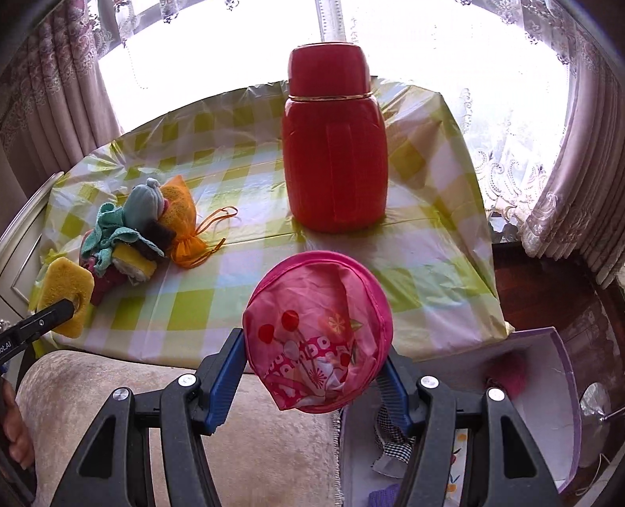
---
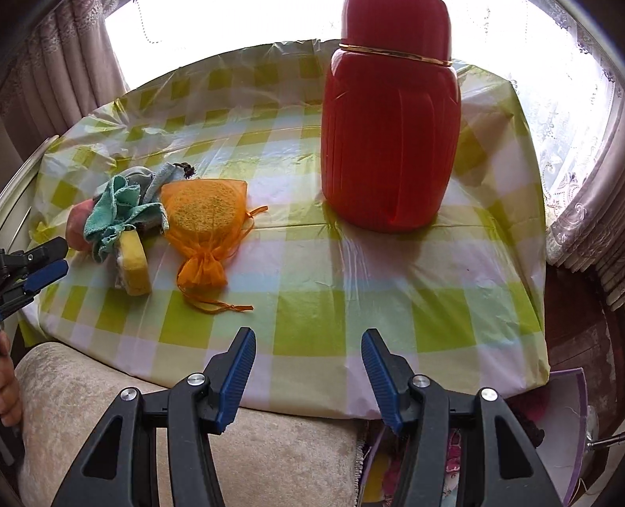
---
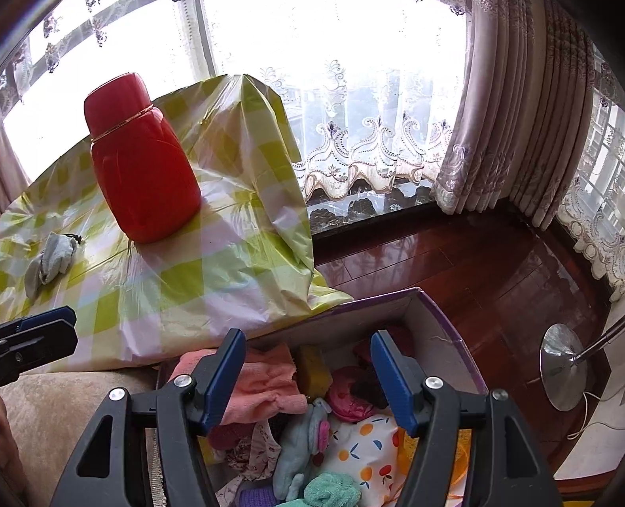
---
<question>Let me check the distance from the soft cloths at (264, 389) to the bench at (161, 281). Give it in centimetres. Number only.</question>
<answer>16.4</answer>
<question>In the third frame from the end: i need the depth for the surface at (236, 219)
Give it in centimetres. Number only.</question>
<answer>36.0</answer>
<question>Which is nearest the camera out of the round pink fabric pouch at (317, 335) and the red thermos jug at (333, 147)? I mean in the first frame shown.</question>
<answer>round pink fabric pouch</answer>
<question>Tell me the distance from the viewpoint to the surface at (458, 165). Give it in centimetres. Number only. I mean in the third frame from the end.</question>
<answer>26.6</answer>
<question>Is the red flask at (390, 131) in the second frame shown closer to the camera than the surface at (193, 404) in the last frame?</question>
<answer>nope</answer>
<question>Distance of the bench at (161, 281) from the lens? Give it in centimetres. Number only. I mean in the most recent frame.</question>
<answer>23.8</answer>
